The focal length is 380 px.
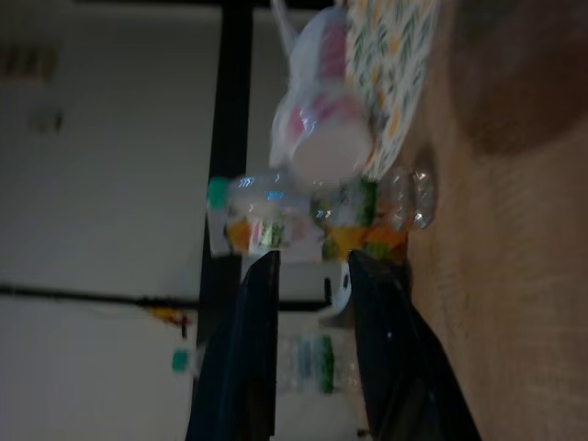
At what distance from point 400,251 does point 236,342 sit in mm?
346

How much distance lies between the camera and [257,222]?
0.390 meters

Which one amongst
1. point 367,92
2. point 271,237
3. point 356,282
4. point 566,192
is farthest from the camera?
point 271,237

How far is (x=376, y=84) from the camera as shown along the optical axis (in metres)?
0.259

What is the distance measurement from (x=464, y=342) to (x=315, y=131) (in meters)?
0.193

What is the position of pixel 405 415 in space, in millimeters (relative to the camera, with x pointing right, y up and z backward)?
(21, -37, -69)

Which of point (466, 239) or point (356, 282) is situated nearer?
point (356, 282)

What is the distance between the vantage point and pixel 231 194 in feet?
1.210

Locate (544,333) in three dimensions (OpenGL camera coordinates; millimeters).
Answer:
(135, -64, -201)

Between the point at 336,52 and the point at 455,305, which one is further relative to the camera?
the point at 336,52

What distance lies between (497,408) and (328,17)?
51.6cm

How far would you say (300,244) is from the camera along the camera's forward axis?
396mm

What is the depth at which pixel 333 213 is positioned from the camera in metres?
0.357

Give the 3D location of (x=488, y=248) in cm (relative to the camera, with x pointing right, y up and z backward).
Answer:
(13.3, -2.2, -25.7)

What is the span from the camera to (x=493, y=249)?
25.1 centimetres

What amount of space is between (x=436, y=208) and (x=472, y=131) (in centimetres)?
7.9

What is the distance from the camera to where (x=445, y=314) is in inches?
12.41

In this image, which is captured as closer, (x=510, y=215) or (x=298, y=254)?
(x=510, y=215)

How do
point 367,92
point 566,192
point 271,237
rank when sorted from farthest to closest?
point 271,237 > point 367,92 > point 566,192

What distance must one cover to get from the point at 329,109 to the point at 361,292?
0.184 meters

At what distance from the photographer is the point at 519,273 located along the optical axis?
224 millimetres

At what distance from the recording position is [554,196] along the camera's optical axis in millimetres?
199

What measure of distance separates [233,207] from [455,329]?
0.228 m
